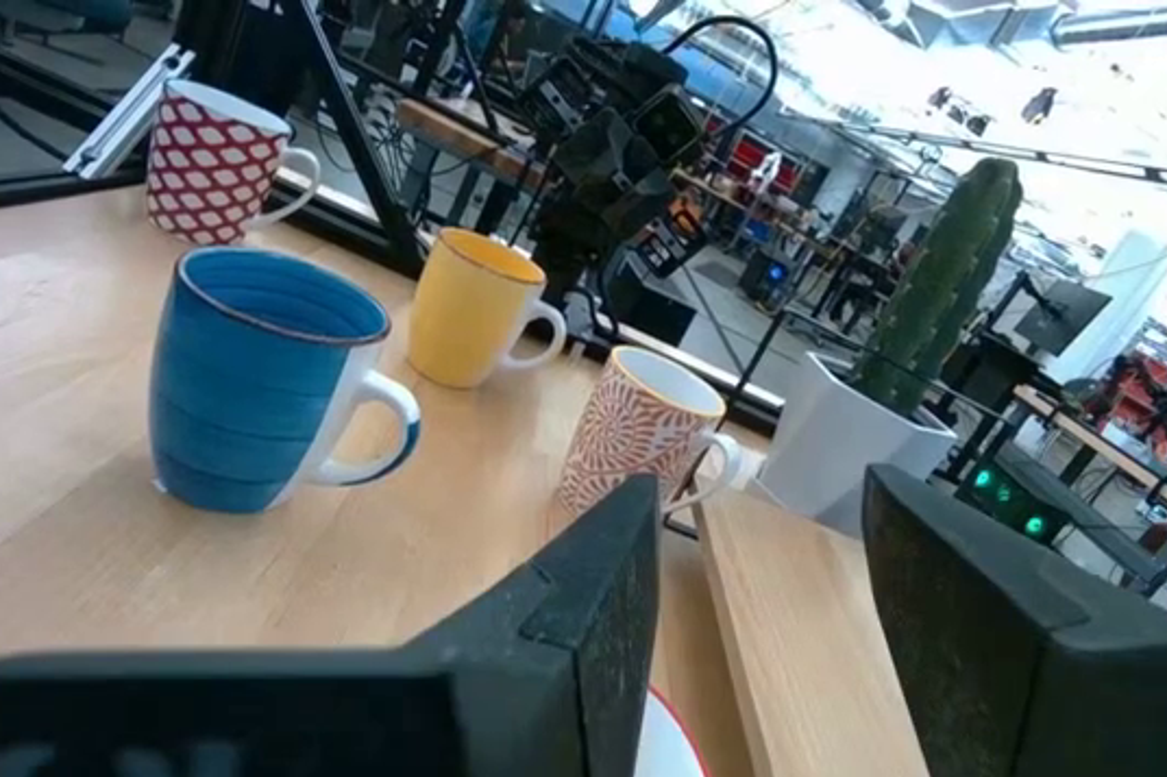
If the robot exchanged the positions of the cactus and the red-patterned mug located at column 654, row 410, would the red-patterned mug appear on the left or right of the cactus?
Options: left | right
right
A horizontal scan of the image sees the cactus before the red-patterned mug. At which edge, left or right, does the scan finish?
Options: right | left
left
